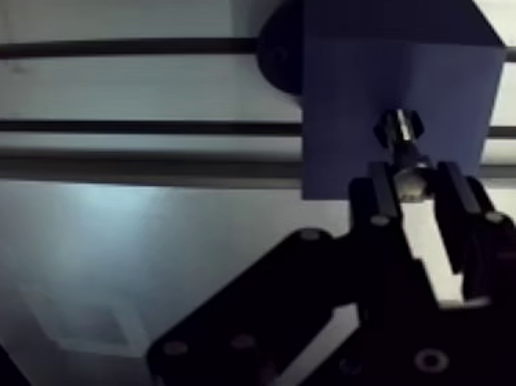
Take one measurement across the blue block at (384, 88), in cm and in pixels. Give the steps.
Actual size ≈ 7.4 cm
Edges: (303, 89), (498, 87)
Size in the image = √((498 - 303)² + (89 - 87)²) = 195 px
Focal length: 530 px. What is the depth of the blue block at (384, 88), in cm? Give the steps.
Depth = focal length × actual size / size in the image = 530 × 7.4 / 195 = 20.1 cm
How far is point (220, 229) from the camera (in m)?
0.318
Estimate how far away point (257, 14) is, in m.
0.247
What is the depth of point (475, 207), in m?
0.145
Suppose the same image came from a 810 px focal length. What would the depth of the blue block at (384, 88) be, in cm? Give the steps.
Depth = focal length × actual size / size in the image = 810 × 7.4 / 195 = 30.7 cm
